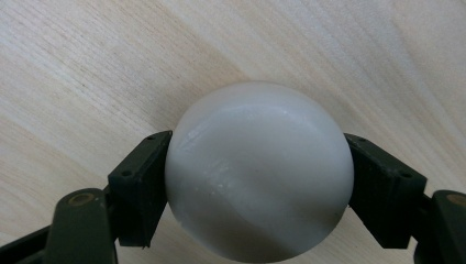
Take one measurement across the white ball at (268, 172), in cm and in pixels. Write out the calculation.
Actual span ≈ 6.1 cm
Edges: (166, 172), (352, 172)
Span in the image = 352 - 166 = 186 px
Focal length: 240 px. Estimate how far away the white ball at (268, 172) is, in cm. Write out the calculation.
Distance = focal length · actual span / span in the image = 240 · 6.1 / 186 = 7.9 cm
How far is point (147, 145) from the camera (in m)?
0.081
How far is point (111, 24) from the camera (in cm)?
9.6
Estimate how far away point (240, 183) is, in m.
0.073
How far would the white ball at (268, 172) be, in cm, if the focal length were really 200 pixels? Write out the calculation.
Distance = focal length · actual span / span in the image = 200 · 6.1 / 186 = 6.6 cm
